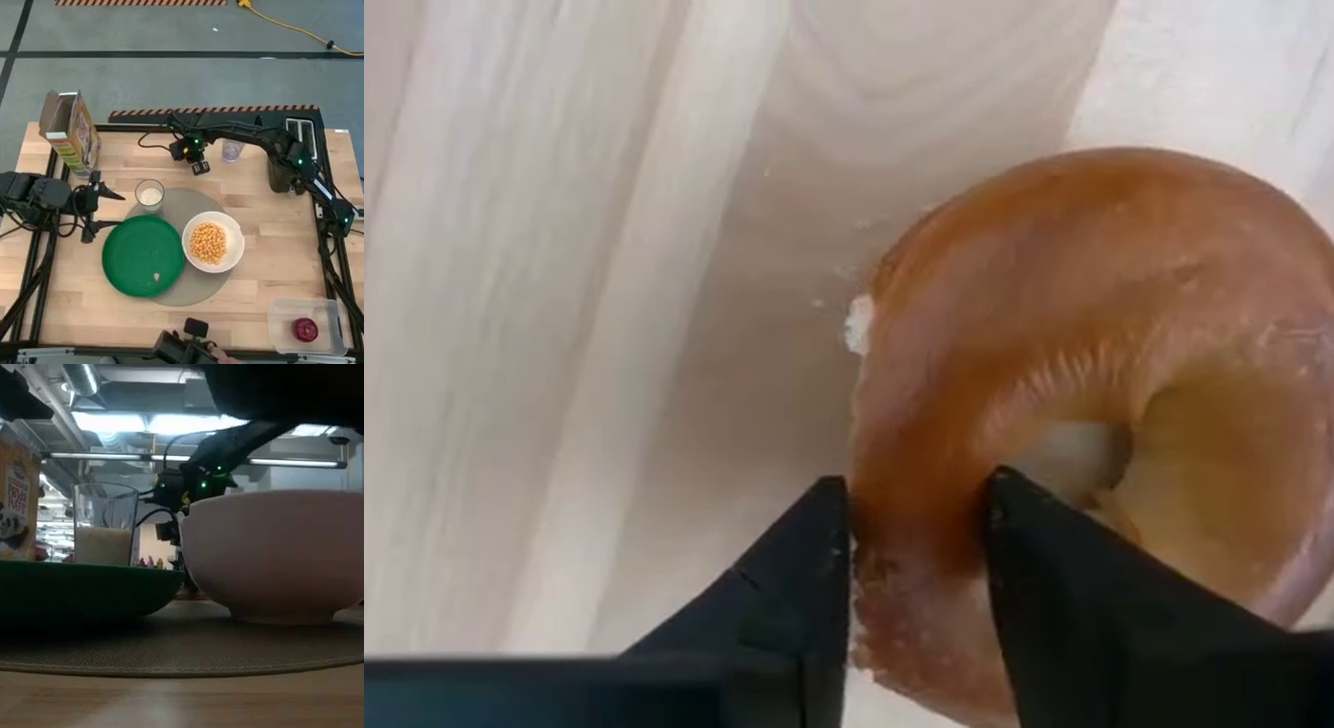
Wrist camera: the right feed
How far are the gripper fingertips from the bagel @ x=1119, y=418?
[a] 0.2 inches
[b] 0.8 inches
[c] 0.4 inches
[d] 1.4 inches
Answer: [d] 1.4 inches
